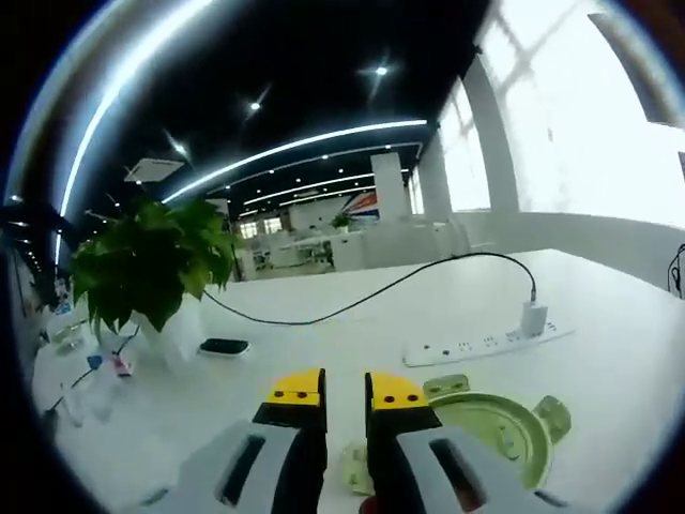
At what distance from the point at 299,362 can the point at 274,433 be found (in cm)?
30.2

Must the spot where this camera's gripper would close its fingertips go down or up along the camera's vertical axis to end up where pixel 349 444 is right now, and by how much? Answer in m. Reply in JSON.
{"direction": "down", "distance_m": 0.118}

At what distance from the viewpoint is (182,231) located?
256 mm

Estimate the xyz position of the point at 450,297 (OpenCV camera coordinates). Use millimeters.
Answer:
(219, 75, 491)

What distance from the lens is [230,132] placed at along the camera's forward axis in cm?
280.5

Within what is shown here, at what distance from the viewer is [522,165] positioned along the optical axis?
1.365 meters

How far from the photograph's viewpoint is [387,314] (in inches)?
18.29

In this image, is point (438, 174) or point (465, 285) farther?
point (438, 174)

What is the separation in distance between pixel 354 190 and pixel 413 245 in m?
3.869

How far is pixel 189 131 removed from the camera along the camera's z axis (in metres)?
2.327

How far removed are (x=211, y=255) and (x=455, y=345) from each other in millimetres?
409

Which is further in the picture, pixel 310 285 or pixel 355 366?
pixel 310 285

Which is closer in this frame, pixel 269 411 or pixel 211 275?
pixel 269 411

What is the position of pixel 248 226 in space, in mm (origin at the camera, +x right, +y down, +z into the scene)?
(-2503, -896, 4856)

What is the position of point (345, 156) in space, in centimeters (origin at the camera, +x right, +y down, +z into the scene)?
(-23.9, -248.9, 481.9)

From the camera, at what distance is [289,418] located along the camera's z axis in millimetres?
60

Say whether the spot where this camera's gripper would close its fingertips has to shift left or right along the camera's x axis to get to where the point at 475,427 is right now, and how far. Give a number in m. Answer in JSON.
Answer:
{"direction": "right", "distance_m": 0.104}

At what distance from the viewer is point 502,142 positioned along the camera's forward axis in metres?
1.572

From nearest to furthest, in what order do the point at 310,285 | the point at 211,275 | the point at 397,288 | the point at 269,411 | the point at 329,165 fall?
the point at 269,411 → the point at 211,275 → the point at 397,288 → the point at 310,285 → the point at 329,165

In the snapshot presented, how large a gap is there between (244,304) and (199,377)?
405 mm

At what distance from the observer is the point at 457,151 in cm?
290.5

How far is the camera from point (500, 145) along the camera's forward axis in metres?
1.626

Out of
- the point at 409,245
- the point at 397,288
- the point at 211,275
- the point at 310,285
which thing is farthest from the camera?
the point at 409,245

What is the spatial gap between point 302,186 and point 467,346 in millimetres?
5130

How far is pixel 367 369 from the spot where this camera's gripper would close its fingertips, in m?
0.185

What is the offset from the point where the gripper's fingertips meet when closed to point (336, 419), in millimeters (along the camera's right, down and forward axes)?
(-32, 113, 77)

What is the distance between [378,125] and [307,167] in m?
2.023
